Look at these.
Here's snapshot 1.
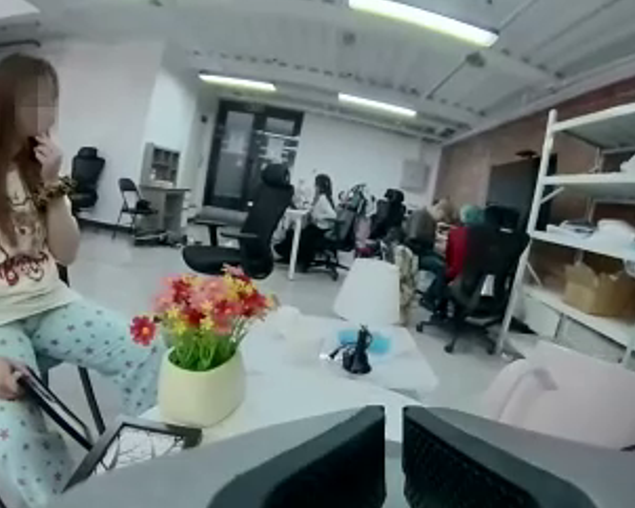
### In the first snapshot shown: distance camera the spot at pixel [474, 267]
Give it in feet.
6.9 ft

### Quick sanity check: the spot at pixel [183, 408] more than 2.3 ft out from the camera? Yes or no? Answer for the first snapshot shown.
no

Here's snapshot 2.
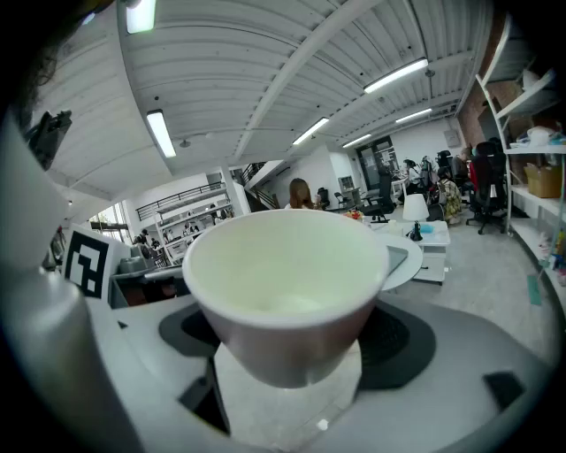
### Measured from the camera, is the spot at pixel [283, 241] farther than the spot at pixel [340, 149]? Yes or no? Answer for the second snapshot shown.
no

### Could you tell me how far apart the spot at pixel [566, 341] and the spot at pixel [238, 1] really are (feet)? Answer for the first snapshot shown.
15.0 ft

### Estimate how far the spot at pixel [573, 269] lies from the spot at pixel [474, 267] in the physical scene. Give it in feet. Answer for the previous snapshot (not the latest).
2.3 ft

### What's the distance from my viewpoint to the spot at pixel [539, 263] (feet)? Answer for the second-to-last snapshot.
8.6 ft

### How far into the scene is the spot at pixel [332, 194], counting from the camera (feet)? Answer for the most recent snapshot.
16.6 ft

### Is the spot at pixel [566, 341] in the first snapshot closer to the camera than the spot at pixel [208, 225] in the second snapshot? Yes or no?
yes

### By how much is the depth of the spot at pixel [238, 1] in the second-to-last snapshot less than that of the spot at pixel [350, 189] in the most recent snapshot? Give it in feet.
6.9 ft

